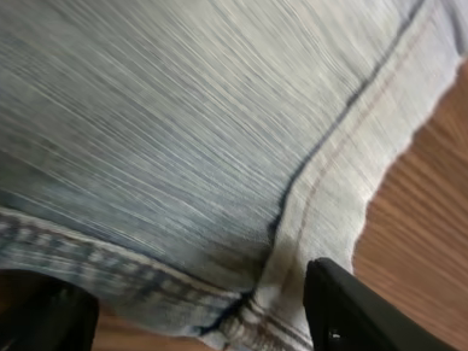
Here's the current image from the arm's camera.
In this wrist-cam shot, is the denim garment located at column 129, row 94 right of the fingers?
No.
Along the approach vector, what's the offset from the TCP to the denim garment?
0.6 inches.
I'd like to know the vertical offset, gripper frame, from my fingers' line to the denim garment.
Up 1.7 inches.
